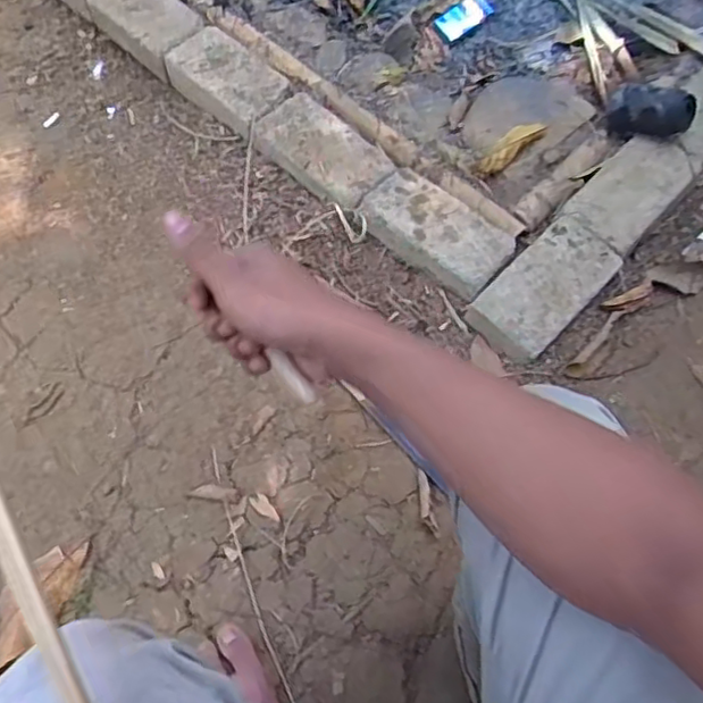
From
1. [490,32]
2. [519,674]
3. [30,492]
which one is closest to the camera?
[519,674]

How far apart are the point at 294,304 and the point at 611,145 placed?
2.754ft

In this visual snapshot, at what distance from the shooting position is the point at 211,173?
43.48 inches

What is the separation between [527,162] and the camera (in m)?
1.074

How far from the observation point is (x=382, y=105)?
3.690ft

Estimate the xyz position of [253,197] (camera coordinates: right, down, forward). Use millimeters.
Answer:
(-148, -235, 1077)

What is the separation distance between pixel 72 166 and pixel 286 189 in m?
0.362

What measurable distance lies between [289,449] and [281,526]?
0.096 m

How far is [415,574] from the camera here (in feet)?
2.755

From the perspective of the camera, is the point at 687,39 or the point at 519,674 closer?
the point at 519,674

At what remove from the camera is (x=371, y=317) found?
41.3 centimetres

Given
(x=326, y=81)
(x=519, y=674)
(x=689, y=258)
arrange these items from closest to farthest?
1. (x=519, y=674)
2. (x=689, y=258)
3. (x=326, y=81)

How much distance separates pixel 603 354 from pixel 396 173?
377 millimetres

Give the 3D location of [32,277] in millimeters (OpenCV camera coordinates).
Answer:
(-473, -109, 1050)

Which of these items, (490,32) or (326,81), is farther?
(490,32)

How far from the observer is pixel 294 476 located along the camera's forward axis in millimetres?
898

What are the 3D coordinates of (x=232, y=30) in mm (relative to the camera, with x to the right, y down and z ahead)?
(-200, -539, 1176)

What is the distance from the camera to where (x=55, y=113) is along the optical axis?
3.860 ft

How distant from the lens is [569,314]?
0.933 meters

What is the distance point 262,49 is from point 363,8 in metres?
0.267

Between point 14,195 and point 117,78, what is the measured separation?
278mm

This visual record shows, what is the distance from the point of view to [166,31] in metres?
1.153

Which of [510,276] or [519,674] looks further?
[510,276]
